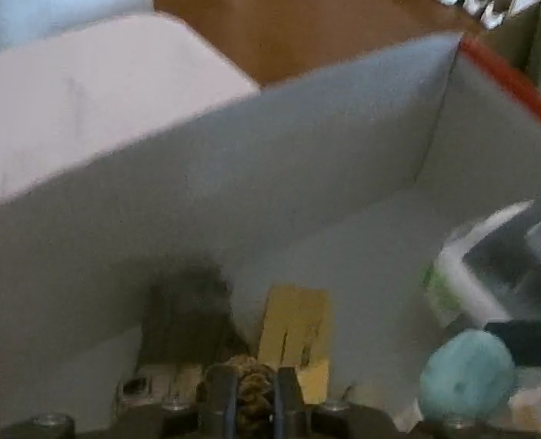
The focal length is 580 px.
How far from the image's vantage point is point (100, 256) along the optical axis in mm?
230

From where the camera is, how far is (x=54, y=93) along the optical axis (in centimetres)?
38.8

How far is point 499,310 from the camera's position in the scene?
0.785 feet

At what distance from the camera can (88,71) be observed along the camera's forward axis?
1.323ft

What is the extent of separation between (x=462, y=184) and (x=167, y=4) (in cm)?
178.3

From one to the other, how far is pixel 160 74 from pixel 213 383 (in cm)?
32.0

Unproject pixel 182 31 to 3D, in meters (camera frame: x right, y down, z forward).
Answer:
(-0.070, -0.152, 0.441)

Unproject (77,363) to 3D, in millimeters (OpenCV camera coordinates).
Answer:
(-94, 69, 261)

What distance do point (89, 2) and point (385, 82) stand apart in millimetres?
1100

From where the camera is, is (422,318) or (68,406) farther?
(422,318)

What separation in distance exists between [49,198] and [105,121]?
0.188 metres

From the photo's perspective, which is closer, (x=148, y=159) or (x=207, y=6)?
(x=148, y=159)

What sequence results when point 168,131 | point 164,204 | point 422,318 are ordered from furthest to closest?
point 422,318
point 164,204
point 168,131

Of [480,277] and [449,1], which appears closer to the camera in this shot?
[480,277]

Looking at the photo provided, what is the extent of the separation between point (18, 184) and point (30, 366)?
0.133 metres

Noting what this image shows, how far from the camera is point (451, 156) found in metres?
0.313

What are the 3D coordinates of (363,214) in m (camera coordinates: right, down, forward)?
(0.054, -0.003, 0.329)

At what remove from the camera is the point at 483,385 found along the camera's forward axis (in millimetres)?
173

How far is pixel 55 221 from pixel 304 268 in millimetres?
143

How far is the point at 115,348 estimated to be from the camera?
0.268 m

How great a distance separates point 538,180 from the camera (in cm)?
26.0

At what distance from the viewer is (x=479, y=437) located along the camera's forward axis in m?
0.089

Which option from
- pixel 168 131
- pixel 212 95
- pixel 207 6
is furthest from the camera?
pixel 207 6
